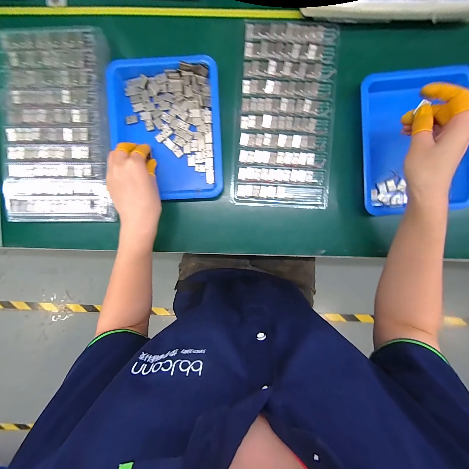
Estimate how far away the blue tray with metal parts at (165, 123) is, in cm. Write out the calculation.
Opposite edges: (165, 57), (165, 200)
True span ≈ 23.2 cm
Span in the image = 200 - 57 = 143 px
Focal length ≈ 200 px
Depth = focal length × true span / span in the image = 200 × 23.2 / 143 = 32.4 cm
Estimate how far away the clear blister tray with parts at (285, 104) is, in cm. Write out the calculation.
Opposite edges: (291, 21), (278, 205)
True span ≈ 30.3 cm
Span in the image = √((291 - 278)² + (205 - 21)²) = 184 px
Depth = focal length × true span / span in the image = 200 × 30.3 / 184 = 32.9 cm
